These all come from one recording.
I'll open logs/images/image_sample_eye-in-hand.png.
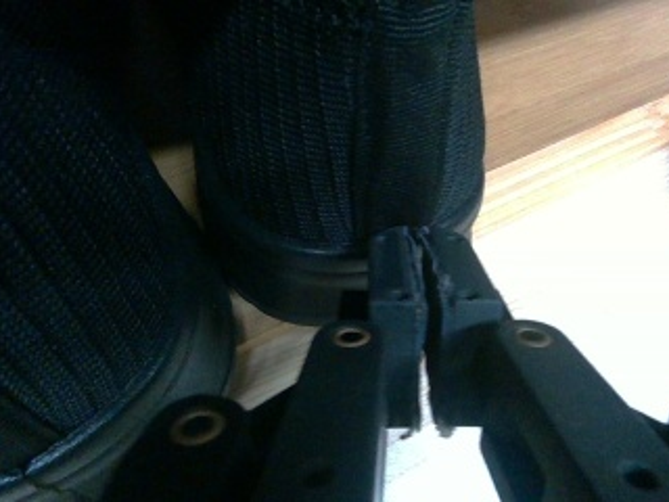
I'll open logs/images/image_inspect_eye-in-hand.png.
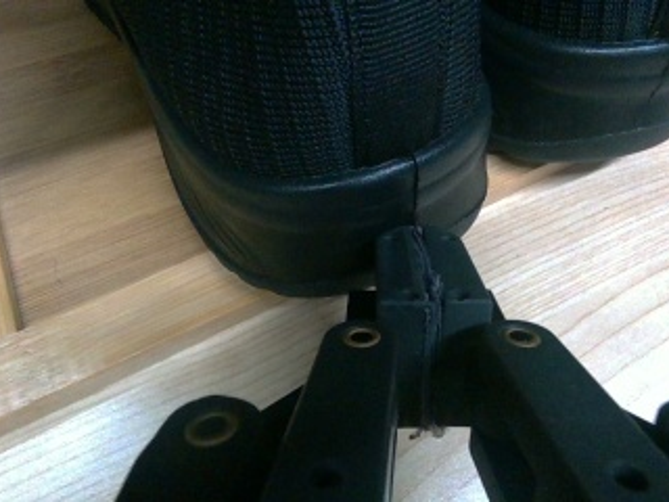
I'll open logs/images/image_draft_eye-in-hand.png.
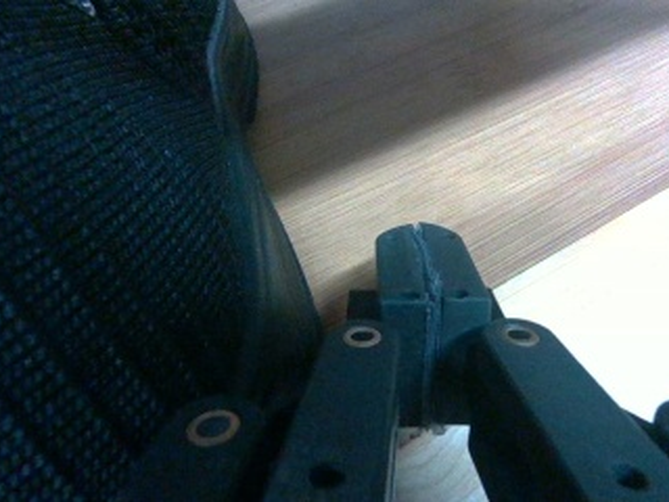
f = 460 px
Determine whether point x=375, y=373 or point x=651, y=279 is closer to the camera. point x=375, y=373
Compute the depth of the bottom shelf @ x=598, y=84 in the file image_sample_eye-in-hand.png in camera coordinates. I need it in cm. 20.1
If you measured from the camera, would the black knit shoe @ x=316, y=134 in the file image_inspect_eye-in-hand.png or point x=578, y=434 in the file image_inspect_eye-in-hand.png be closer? point x=578, y=434 in the file image_inspect_eye-in-hand.png
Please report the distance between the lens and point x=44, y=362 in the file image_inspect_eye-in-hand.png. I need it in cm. 12.0
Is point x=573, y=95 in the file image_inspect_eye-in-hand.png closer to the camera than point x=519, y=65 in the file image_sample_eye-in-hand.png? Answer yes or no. Yes.
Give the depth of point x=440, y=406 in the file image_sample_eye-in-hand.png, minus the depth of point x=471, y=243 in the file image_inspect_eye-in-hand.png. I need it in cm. -6.0
